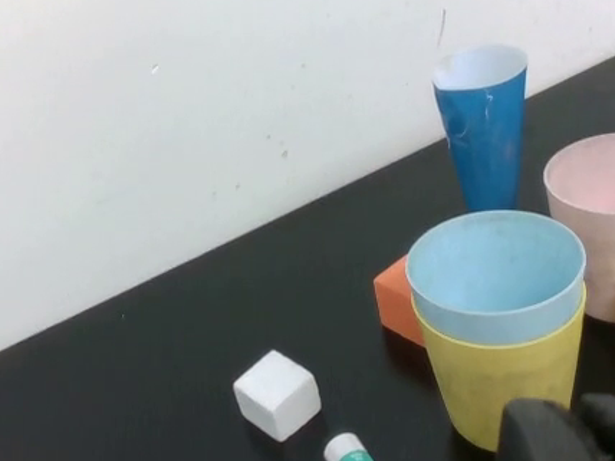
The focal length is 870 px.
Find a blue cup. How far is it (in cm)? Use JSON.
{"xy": [480, 81], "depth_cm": 54.8}
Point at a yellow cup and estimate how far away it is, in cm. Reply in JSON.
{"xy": [480, 378], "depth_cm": 42.1}
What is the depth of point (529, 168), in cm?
68.6
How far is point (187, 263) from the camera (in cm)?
68.8
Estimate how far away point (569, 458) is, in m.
0.095
